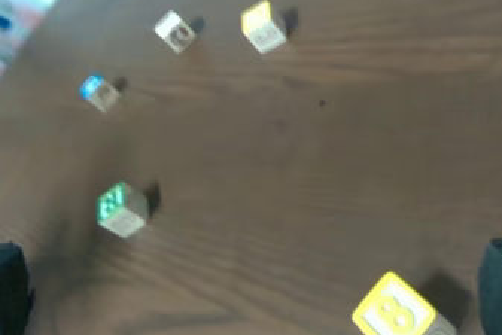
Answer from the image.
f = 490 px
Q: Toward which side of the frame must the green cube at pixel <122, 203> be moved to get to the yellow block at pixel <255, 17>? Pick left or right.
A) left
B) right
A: B)
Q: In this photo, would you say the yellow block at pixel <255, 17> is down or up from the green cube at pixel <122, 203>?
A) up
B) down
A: A)
